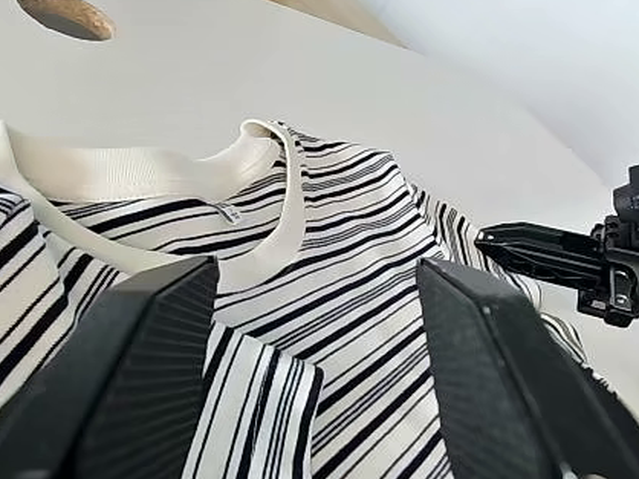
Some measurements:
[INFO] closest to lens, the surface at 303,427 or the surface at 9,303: The surface at 9,303
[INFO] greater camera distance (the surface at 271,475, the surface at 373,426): The surface at 373,426
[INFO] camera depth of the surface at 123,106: 9 inches
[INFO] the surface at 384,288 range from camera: 10 inches
